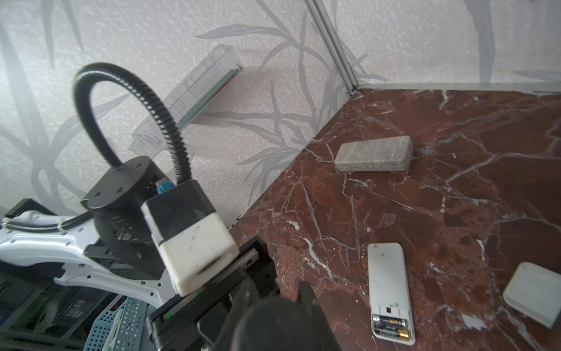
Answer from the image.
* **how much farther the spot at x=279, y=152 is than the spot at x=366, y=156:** 32cm.
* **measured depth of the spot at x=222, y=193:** 75cm.
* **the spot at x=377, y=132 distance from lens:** 53cm.
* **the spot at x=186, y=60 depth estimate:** 57cm.
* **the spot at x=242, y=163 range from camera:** 74cm.
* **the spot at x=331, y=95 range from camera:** 77cm.
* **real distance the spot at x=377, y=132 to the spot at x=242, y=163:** 45cm.
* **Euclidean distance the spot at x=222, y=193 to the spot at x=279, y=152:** 26cm.
